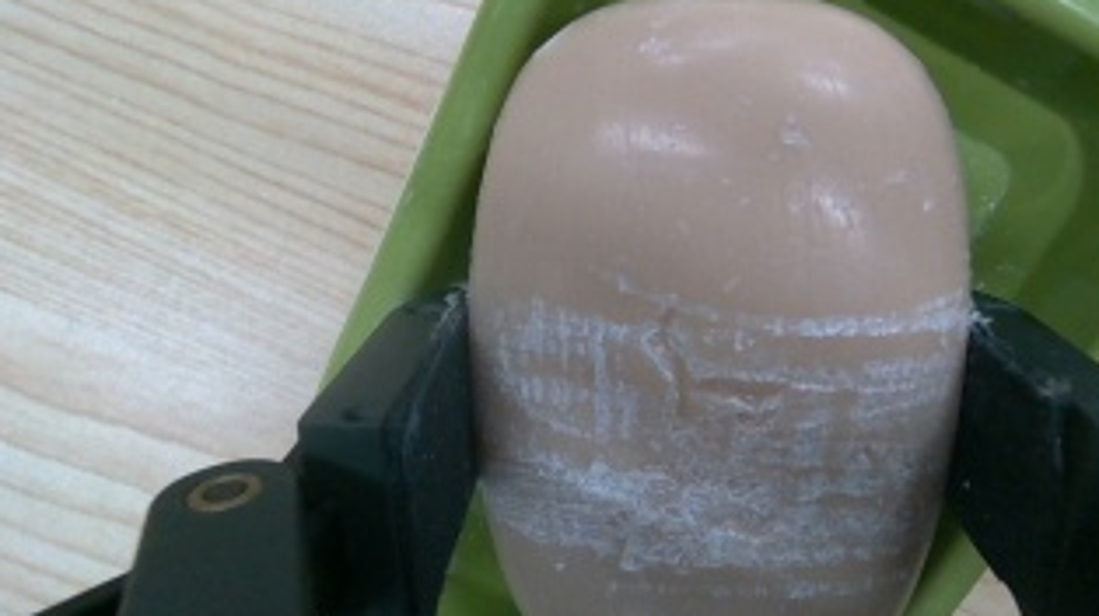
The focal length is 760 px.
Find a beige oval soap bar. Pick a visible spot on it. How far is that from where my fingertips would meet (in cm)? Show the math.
Where the fingertips would meet: pixel (716, 376), depth ≈ 11.2 cm
Beige oval soap bar: pixel (722, 302), depth ≈ 7.5 cm
Ahead = object depth - fingertip depth = 7.5 - 11.2 = -3.7 cm
Right of the fingertips ≈ -0.2 cm
Down from the fingertips ≈ -1.0 cm
Straight-line distance = sqrt(ahead^2 + right^2 + down^2) = sqrt((-3.7)^2 + (-0.2)^2 + (-1.0)^2) = 3.8 cm
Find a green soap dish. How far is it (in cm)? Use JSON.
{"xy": [1093, 106], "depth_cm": 9.6}
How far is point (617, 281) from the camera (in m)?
0.076
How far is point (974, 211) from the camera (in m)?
0.116
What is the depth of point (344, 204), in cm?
12.9
